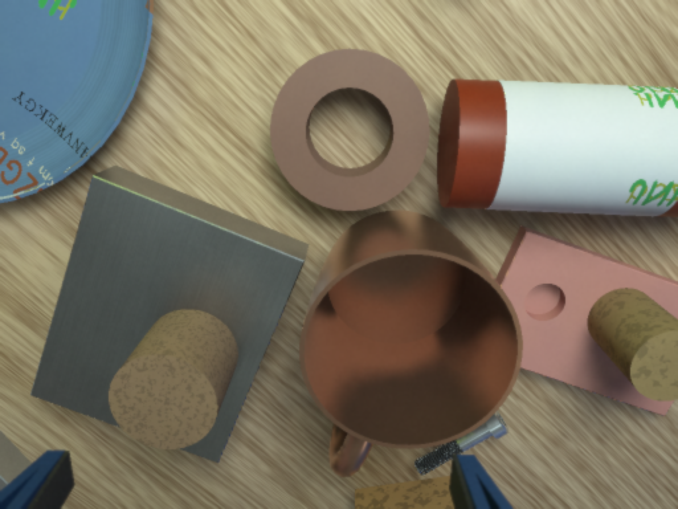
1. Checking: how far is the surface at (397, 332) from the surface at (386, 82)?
0.107 m
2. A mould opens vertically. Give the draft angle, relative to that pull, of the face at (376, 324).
90°
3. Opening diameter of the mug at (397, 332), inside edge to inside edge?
0.068 m
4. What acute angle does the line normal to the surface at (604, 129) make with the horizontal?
65°
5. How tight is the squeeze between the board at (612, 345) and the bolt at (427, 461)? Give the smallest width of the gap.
0.025 m
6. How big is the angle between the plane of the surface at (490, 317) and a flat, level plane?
86°
